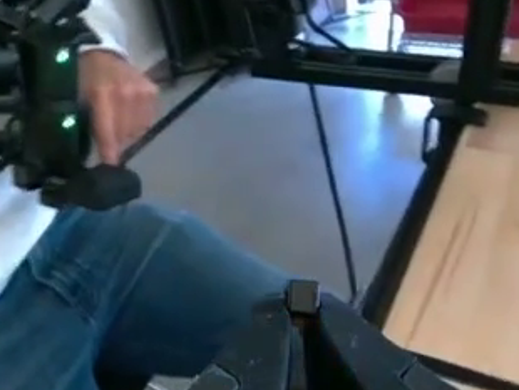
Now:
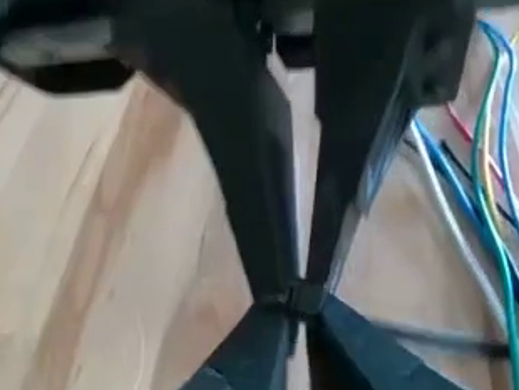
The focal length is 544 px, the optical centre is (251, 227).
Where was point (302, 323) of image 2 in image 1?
on the gripper
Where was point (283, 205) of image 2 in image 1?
out of view
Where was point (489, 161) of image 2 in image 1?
out of view
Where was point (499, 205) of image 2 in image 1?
out of view
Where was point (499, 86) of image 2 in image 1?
out of view
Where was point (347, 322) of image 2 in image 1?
on the gripper
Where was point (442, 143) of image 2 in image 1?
out of view
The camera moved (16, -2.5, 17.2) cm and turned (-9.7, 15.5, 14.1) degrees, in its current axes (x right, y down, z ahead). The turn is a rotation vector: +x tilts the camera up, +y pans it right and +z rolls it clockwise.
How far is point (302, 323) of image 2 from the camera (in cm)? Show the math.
Match in image 1: it moves with the camera, so can't triangulate
Depth ≈ 10.0 cm
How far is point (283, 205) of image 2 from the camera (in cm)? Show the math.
Match in image 1: out of view, so can't triangulate
Depth ≈ 11.9 cm
